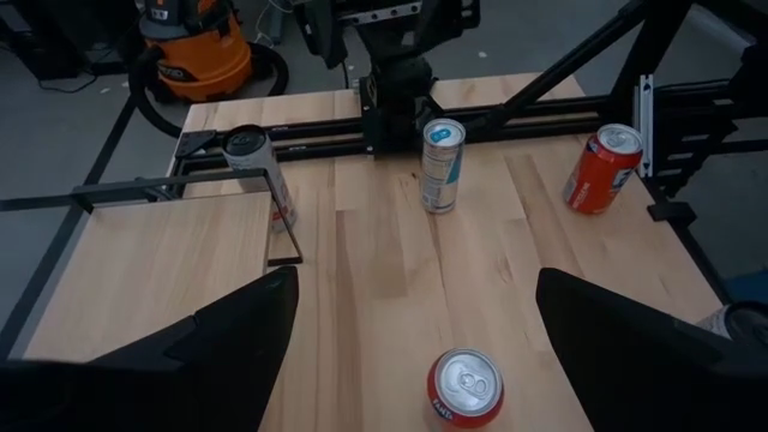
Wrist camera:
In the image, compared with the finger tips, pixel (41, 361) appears lower.
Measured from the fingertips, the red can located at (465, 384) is 24.7 centimeters away.
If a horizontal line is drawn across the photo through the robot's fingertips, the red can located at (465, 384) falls below it.
